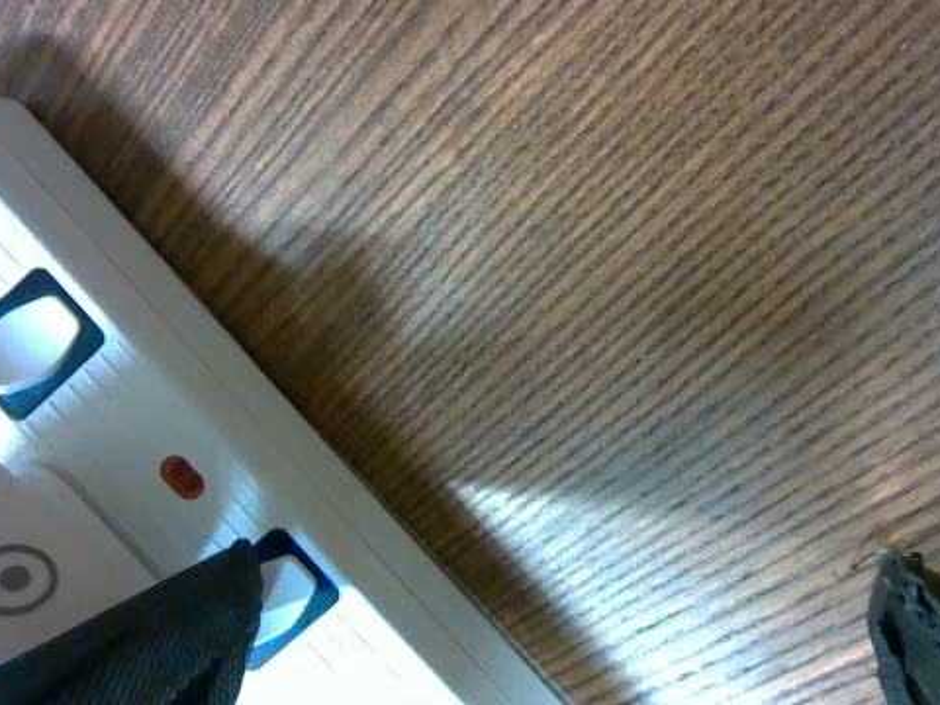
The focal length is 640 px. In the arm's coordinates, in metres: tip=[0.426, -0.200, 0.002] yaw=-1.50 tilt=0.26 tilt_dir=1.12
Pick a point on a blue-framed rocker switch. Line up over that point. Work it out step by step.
Blue-framed rocker switch: pixel (26, 343)
Going straight down, the gripper lands at: (583, 538)
Gap right in the image ≈ -0.082 m
Gap up in the image ≈ 0.034 m
Image right, in the arm's axes = (cos(yaw), sin(yaw)) = (cos(-1.50), sin(-1.50)) = (0.071, -0.997)
Image up, in the arm's axes = (-sin(yaw), cos(yaw)) = (0.997, 0.071)
Move = gap right × image right + gap up × image up = -0.082 × (0.071, -0.997) + 0.034 × (0.997, 0.071) = (0.028, 0.084) m
New position = tip + move = (0.426, -0.200) + (0.028, 0.084) = (0.454, -0.116) m
Distance to move = √(0.028² + 0.084²) = 0.089 m
Lined up to begin with (within 0.02 m)? 0.089 ≥ 0.02, so no
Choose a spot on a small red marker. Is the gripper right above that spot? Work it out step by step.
Small red marker: pixel (179, 472)
Going straight down, the gripper lands at: (583, 538)
Gap right in the image ≈ -0.059 m
Gap up in the image ≈ 0.014 m
Image right, in the arm's axes = (cos(yaw), sin(yaw)) = (cos(-1.50), sin(-1.50)) = (0.071, -0.997)
Image up, in the arm's axes = (-sin(yaw), cos(yaw)) = (0.997, 0.071)
Move = gap right × image right + gap up × image up = -0.059 × (0.071, -0.997) + 0.014 × (0.997, 0.071) = (0.010, 0.060) m
New position = tip + move = (0.426, -0.200) + (0.010, 0.060) = (0.436, -0.140) m
Distance to move = √(0.010² + 0.060²) = 0.061 m
Lined up (within 0.02 m)? 0.061 ≥ 0.02, so no
